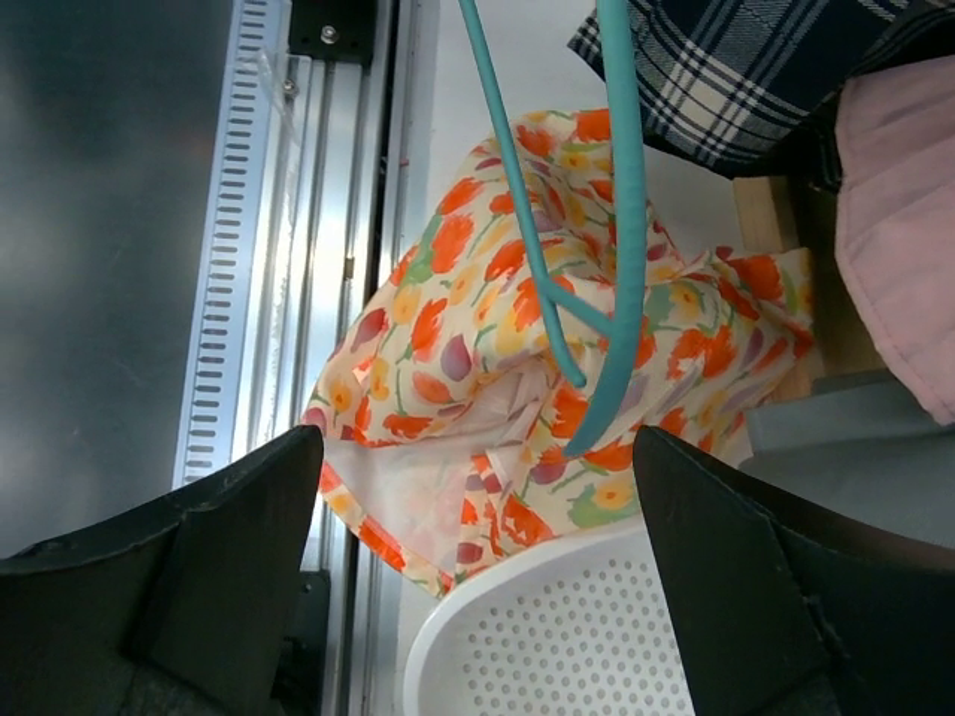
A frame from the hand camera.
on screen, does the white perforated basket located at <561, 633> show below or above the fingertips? Below.
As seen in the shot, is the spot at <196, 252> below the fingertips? No.
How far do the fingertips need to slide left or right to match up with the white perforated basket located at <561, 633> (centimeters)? Right by 6.0 centimeters.
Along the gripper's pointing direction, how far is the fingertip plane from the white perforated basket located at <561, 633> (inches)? Approx. 1.7 inches.
